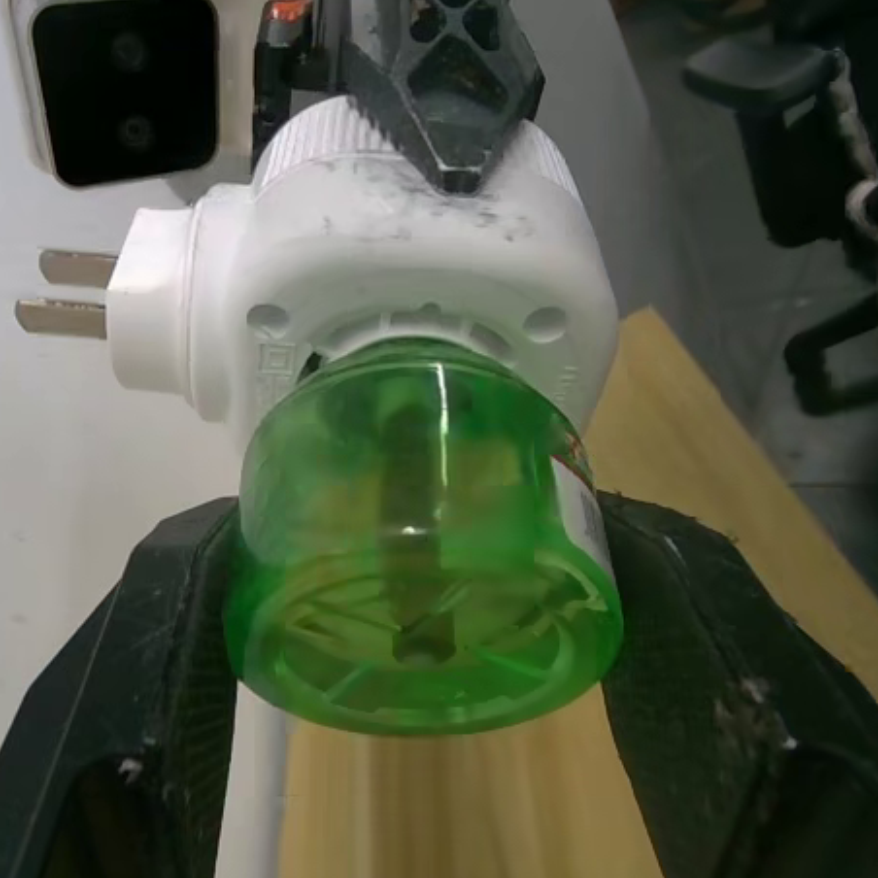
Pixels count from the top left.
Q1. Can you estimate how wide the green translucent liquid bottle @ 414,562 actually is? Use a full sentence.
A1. Measured across, the green translucent liquid bottle @ 414,562 comes to 3.4 cm.

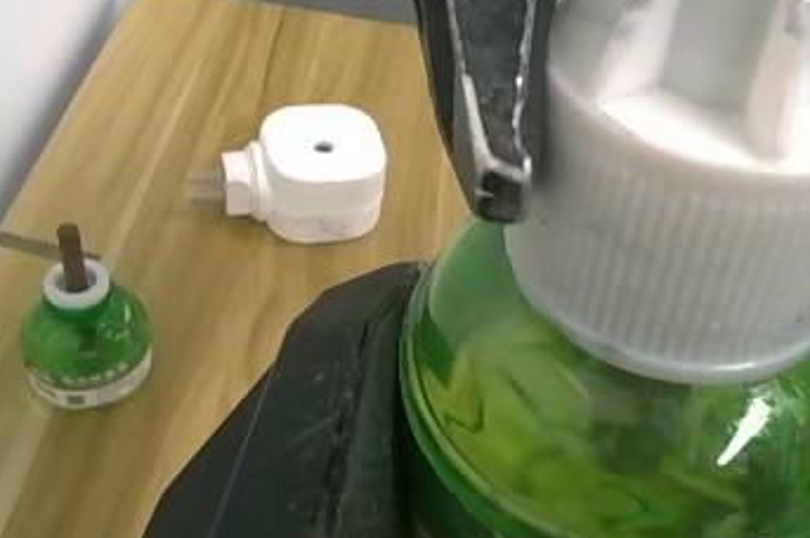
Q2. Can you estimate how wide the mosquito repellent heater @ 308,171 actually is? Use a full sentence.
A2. Measured across, the mosquito repellent heater @ 308,171 comes to 7.0 cm.

